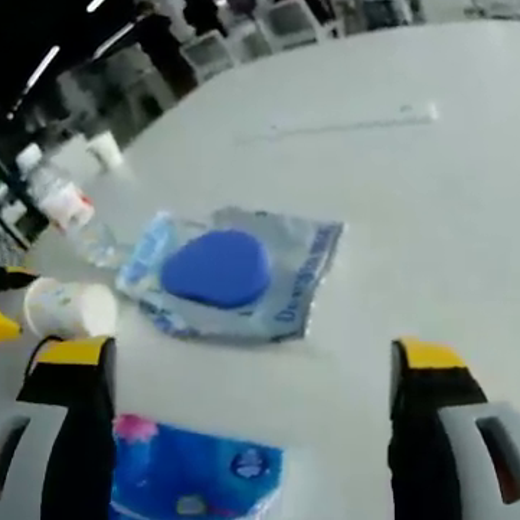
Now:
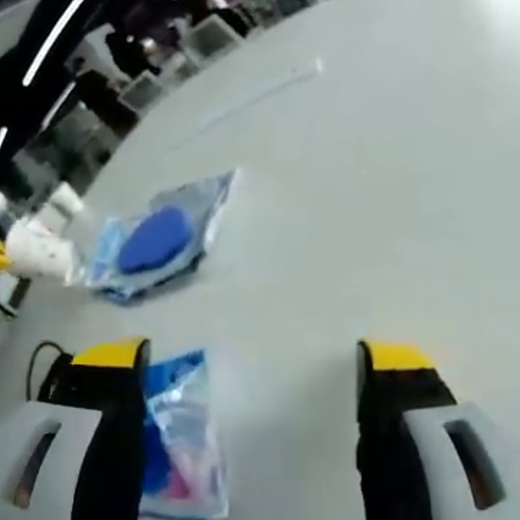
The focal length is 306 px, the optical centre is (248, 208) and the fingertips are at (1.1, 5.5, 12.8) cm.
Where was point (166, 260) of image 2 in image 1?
[234, 305]
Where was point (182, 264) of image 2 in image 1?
[261, 328]
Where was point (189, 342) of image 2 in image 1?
[262, 430]
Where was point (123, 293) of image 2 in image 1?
[167, 318]
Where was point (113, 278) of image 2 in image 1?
[154, 292]
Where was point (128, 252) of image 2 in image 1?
[180, 270]
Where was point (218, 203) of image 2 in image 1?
[320, 269]
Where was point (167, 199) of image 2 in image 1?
[240, 219]
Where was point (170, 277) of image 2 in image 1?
[243, 337]
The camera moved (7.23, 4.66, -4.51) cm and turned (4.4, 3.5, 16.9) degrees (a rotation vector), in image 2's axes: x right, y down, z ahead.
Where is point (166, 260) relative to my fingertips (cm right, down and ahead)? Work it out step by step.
Same point in image 1: (234, 305)
Lens distortion: small
Without the rotation = (234, 305) rotated by (-4.4, -3.5, -16.9) degrees = (248, 334)
Shift in x = 248 - 166 = 82 px
Pixels from centre = 248 - 248 = 0 px
Depth = (focal length * move right - pixels from centre * move ahead) / shift = (306 * 7.23 - 0 * (-4.51)) / 82 = (2212.38 - 0) / 82 = 2212.38 / 82 = 27.0 cm
Right of the camera: about -7.6 cm
Down from the camera: about 4.7 cm
Offset = (right, down, depth) - fingertips = (-7.6, 4.7, 27.0) - (1.1, 5.5, 12.8) = (-8.7, -0.8, 14.2) cm
Between the fingers? no
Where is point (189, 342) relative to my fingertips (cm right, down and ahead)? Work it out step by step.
Same point in image 1: (262, 430)
Lens distortion: too large to triangulate
Depth: about 18.8 cm
Right of the camera: about -4.0 cm
Down from the camera: about 8.9 cm
Offset = (right, down, depth) - fingertips = (-4.0, 8.9, 18.8) - (1.1, 5.5, 12.8) = (-5.1, 3.4, 6.0) cm
Between the fingers? no
